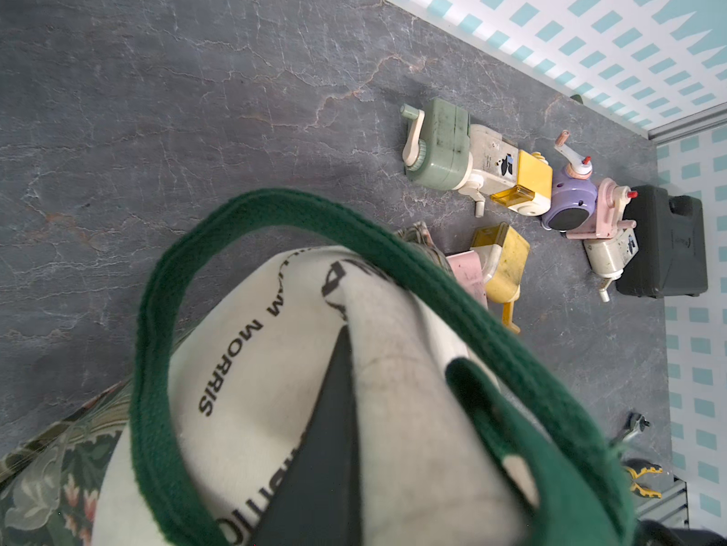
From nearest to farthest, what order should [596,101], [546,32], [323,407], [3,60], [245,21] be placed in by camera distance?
1. [323,407]
2. [3,60]
3. [245,21]
4. [546,32]
5. [596,101]

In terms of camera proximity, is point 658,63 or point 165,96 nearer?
point 165,96

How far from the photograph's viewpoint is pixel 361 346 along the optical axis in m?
0.076

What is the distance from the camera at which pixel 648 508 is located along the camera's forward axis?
2.053ft

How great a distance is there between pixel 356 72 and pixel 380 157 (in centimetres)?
10.7

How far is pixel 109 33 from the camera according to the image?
0.301 m

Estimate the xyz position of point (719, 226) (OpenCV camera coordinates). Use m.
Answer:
(0.796, -0.097, 0.680)

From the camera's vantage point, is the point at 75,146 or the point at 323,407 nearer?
the point at 323,407

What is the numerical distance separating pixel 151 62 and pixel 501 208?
20.01 inches

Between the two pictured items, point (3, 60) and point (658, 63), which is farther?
point (658, 63)

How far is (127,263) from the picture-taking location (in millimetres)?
269

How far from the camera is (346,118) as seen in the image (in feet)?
1.311

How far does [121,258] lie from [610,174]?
35.36 inches

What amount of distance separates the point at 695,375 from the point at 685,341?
69 millimetres

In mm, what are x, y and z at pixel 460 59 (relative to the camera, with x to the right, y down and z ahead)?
(152, -313, 472)

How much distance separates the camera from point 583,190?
0.492 m

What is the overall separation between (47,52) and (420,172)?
1.275ft

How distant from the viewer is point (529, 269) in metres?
0.518

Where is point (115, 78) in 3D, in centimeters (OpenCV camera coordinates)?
(-24.6, -18.0, 29.7)

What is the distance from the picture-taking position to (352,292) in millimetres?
86

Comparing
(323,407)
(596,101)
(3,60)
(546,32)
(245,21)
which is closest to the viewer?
(323,407)

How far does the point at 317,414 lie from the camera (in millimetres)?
66

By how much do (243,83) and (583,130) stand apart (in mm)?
674
